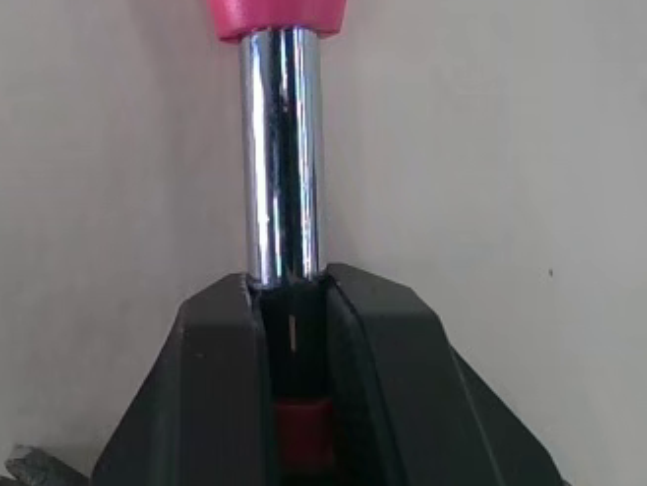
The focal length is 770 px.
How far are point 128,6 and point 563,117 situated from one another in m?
0.059

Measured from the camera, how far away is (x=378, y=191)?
0.103 meters

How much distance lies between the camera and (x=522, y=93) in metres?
0.106

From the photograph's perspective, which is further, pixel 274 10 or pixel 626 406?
pixel 626 406

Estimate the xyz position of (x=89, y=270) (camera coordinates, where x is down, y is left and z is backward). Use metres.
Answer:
(0.004, 0.030, -0.097)

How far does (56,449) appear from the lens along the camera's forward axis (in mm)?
98

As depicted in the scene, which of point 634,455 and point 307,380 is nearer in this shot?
point 307,380

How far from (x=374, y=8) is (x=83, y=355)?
2.30 inches

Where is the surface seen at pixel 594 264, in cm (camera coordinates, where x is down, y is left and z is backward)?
(0.3, -3.6, -11.0)

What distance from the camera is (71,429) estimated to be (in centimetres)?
9.8

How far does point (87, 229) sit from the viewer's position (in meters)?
0.097

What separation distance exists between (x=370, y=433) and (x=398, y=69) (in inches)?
2.03

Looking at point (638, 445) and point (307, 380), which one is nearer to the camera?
point (307, 380)

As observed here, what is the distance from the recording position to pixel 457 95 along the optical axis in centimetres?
10.4

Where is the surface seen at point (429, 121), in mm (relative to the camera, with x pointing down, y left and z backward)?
(-16, -13, -103)

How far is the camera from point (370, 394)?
0.230 ft

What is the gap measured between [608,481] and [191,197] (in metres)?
0.069

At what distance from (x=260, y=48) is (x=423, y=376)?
0.042m

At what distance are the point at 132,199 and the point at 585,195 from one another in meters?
0.060

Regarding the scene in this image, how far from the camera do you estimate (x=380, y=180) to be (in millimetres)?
103

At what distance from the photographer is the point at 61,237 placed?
96 mm
